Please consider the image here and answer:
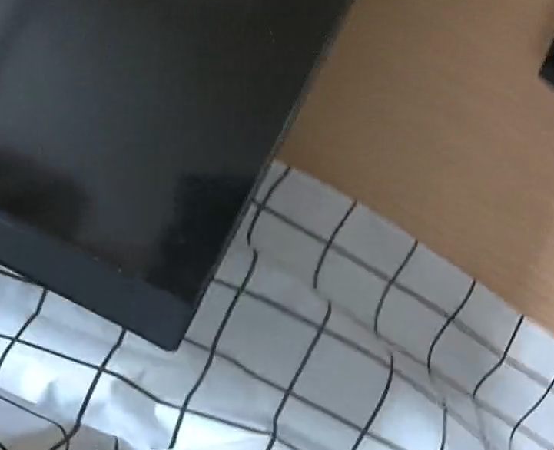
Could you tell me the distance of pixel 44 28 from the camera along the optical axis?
18.9 centimetres

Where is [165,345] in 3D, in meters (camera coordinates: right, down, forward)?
(-0.039, 0.042, 0.195)

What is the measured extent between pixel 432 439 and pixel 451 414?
0.03 meters

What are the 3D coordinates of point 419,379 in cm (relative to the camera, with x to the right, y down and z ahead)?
(8.5, 8.6, 32.0)

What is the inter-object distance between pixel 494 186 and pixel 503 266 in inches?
2.01

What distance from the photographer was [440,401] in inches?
12.45

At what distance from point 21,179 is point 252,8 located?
0.337 feet

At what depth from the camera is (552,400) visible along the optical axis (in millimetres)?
362

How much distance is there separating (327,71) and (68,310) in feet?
0.65

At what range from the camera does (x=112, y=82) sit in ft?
0.63

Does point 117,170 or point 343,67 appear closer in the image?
point 117,170

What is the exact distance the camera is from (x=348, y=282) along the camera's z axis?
347 mm

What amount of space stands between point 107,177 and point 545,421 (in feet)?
1.12

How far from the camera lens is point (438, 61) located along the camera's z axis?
334 mm

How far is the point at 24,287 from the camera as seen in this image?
279 millimetres

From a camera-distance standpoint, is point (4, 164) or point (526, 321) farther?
point (526, 321)

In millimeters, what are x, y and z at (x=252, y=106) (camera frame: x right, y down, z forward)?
(-8, -41, 197)

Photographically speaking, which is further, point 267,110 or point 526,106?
point 526,106

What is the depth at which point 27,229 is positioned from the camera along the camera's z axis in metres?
0.19

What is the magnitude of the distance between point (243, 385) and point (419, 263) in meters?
0.14

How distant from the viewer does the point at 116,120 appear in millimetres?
193
